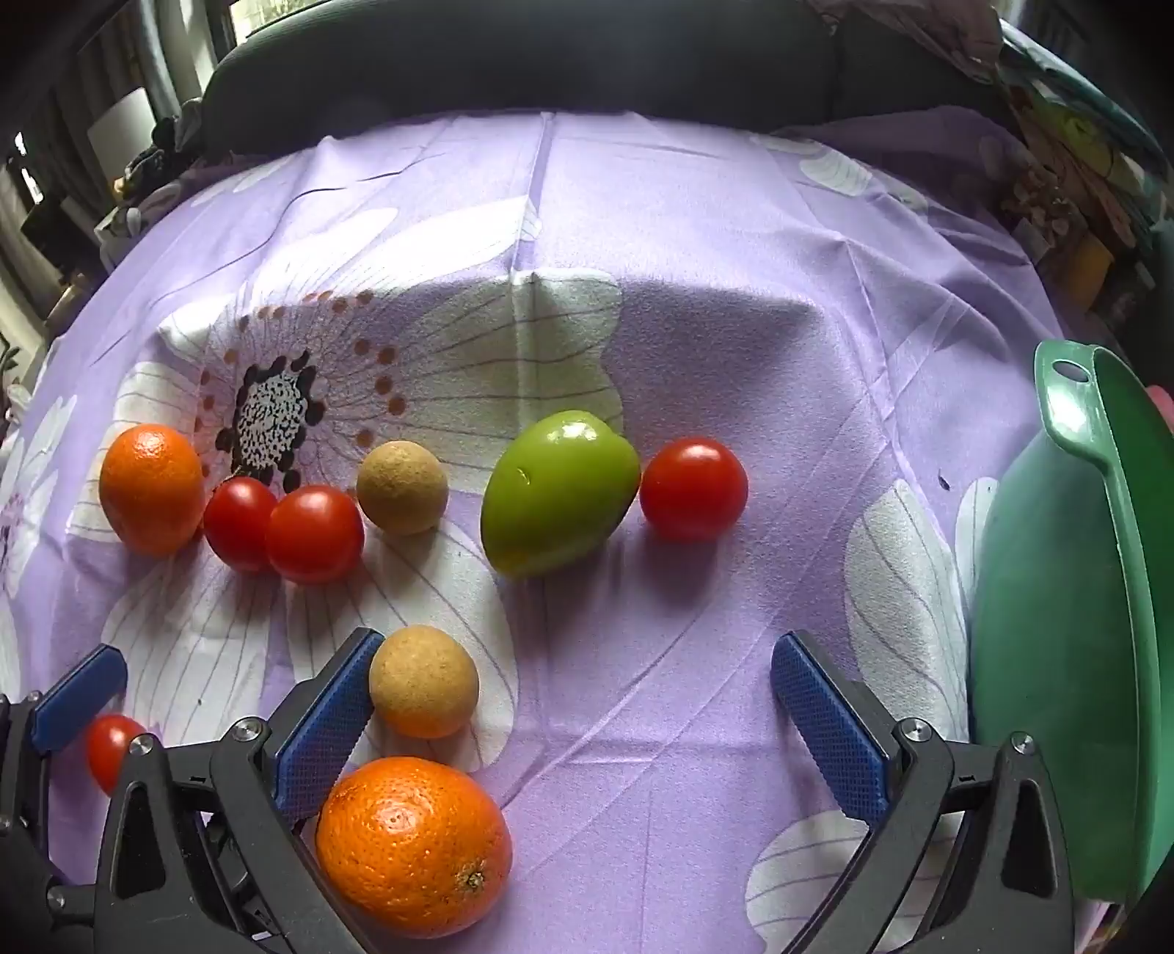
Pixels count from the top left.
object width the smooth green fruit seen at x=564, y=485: 4.2 centimetres
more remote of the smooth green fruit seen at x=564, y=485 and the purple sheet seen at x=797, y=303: the purple sheet
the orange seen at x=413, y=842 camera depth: 6.2 centimetres
